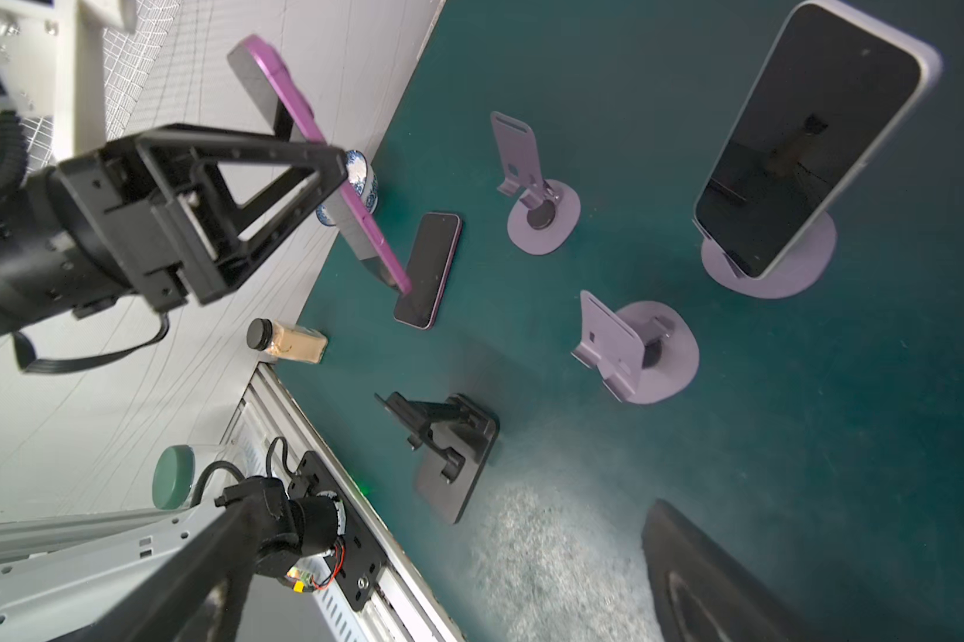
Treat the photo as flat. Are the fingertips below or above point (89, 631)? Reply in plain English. In the photo, the fingertips are above point (89, 631).
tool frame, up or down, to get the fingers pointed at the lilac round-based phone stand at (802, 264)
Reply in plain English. You'd move down.
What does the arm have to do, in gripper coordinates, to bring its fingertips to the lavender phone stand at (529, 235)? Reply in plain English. Shift 9.7 centimeters to the right, 5.2 centimeters down and 38.3 centimeters forward.
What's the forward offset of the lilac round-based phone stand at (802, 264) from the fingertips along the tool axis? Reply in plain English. Still 22.8 centimeters.
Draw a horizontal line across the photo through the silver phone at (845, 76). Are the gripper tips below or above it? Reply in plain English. The gripper tips appear below the silver phone at (845, 76) in the photo.
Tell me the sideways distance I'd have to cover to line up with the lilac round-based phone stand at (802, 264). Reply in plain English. 27.8 centimeters to the right.
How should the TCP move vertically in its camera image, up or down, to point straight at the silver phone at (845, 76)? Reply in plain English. Nudge it up.
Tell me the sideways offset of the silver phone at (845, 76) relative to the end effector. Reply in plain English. Roughly 18.9 centimeters to the right.
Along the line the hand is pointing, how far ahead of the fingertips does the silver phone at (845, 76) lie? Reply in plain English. 15.1 centimeters forward.
